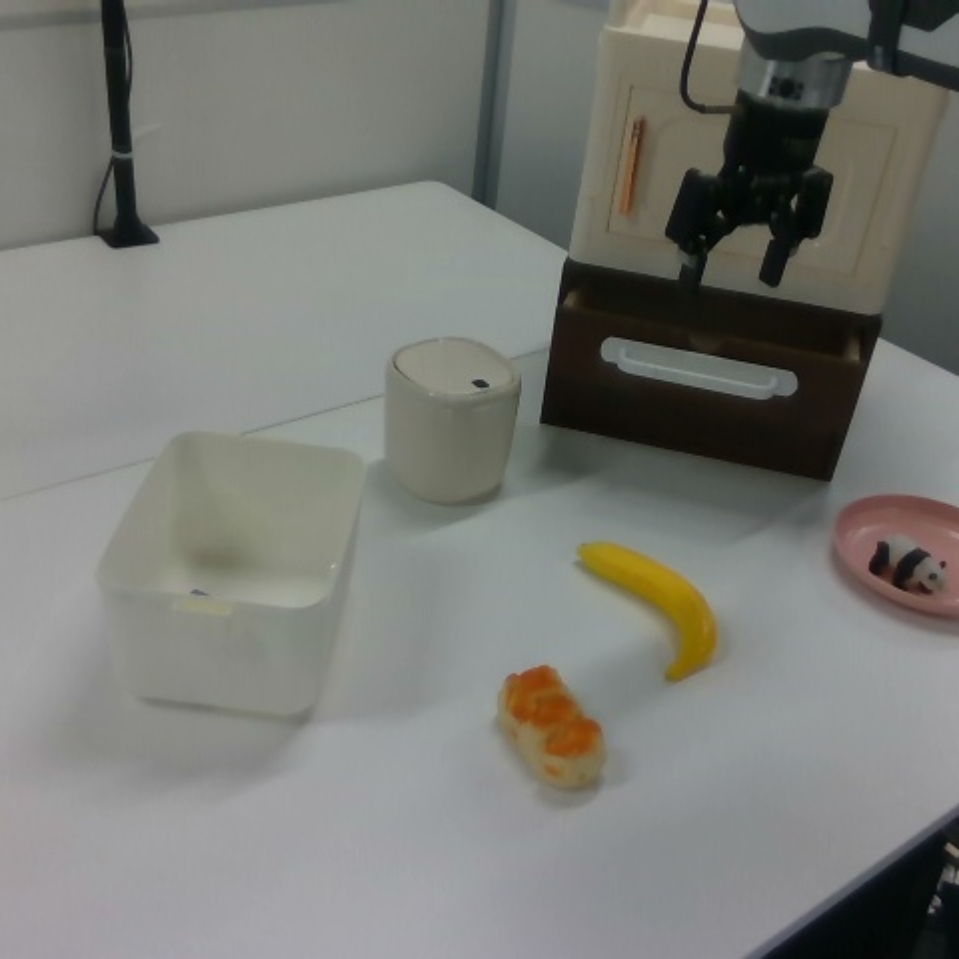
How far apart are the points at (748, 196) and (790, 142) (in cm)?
5.8
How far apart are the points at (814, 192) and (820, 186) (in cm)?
0.7
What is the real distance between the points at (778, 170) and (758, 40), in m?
0.166
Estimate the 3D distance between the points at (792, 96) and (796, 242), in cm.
15.7
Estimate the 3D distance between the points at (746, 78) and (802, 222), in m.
0.166
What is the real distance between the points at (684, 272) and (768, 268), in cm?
9.7
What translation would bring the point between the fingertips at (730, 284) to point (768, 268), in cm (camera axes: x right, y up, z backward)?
3.8, 1.7, -1.6
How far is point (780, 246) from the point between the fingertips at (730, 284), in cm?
5.5
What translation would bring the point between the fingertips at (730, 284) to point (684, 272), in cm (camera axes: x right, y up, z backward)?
-4.6, 0.5, 3.1
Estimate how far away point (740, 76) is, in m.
0.966
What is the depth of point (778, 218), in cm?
105.5
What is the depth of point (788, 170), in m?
0.980
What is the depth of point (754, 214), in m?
1.026
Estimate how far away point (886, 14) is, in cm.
74.0
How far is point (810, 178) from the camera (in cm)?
104.1
